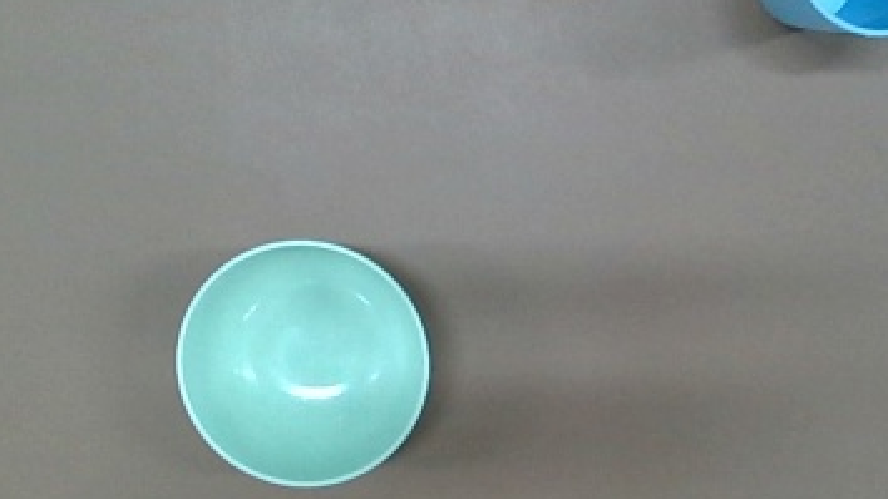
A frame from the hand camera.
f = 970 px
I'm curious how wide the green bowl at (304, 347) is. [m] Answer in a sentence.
Side to side, the width of the green bowl at (304, 347) is about 0.136m.

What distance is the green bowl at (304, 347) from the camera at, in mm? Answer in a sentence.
Looking through the camera, the green bowl at (304, 347) is about 564mm away.

